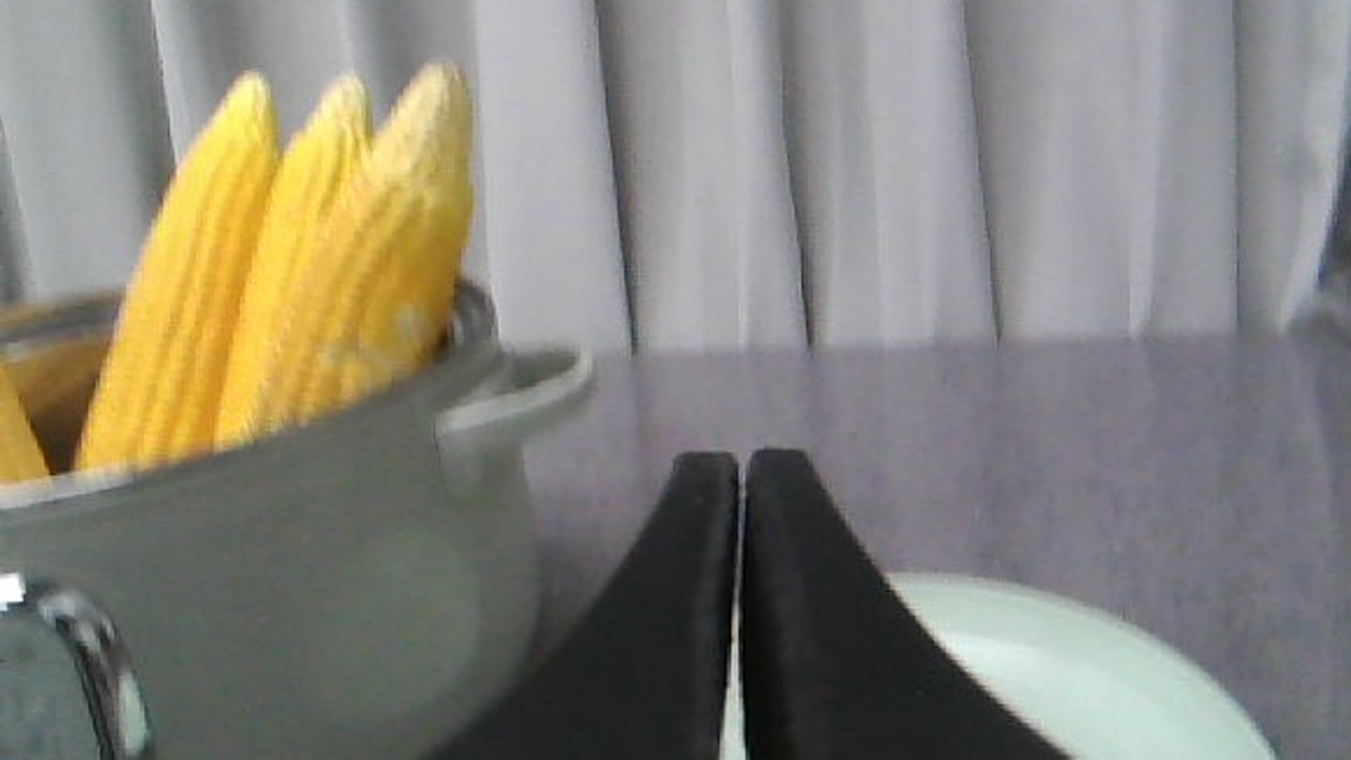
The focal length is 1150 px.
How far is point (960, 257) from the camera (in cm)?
76.9
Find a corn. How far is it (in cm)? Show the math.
Location: (152, 413)
Endpoints: (138, 264), (240, 290)
Apparent size = sqrt((240 - 138)**2 + (290 - 264)**2) = 105 px
True size ~ 3.9 cm
Distance from the camera = focal length * true size / apparent size = 1150 * 3.9 / 105 = 42.7 cm
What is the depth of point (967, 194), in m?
0.756
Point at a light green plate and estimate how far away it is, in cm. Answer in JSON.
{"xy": [1095, 681], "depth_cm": 36.8}
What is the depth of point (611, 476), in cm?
60.0
